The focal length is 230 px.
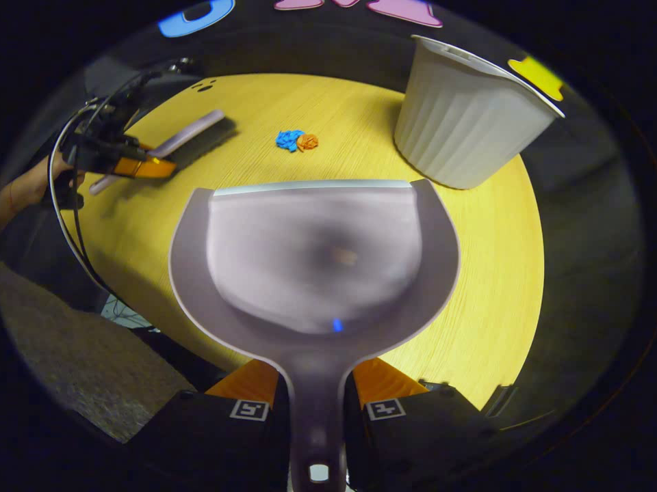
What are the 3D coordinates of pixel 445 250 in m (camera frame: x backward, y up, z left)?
(-0.140, -0.003, -0.083)

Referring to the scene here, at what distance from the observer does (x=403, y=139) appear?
28.5cm

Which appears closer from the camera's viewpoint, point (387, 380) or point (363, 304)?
point (387, 380)

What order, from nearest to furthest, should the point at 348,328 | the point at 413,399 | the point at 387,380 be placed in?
the point at 413,399 → the point at 387,380 → the point at 348,328

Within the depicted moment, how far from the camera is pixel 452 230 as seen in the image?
0.137m

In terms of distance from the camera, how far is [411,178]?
1.000ft

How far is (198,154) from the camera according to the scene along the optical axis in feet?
0.962

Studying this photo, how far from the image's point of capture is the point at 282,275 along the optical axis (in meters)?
0.161

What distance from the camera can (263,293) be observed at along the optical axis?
0.510ft

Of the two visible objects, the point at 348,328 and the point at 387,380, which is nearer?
the point at 387,380

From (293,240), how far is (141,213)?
0.311 metres

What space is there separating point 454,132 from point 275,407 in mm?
310

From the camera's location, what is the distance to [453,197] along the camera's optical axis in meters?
0.293

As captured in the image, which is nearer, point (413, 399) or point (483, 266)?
point (413, 399)

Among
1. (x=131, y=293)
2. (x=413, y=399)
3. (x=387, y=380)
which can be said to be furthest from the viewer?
(x=131, y=293)

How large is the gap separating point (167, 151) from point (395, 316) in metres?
0.367

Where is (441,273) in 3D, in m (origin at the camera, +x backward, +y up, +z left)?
(-0.135, -0.021, -0.078)

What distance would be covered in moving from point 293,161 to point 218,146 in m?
0.156

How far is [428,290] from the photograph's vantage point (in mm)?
137

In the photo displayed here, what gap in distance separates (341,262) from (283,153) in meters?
0.249

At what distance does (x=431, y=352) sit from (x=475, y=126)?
0.974ft

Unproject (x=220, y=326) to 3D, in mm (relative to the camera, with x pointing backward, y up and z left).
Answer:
(-119, -58, 68)

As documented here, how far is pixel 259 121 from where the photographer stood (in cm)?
34.8
